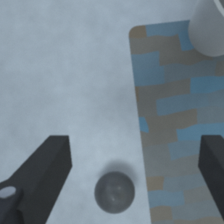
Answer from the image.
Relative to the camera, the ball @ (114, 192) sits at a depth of 20.1 centimetres.
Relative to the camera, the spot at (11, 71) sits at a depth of 24.9 centimetres.
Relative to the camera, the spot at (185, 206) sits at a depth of 23.4 centimetres.
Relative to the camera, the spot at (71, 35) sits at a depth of 24.4 centimetres.
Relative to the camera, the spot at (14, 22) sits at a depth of 24.9 centimetres.
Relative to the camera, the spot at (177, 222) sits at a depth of 23.4 centimetres.
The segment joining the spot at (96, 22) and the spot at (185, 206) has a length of 21.6 centimetres.
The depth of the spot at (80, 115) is 24.3 centimetres.
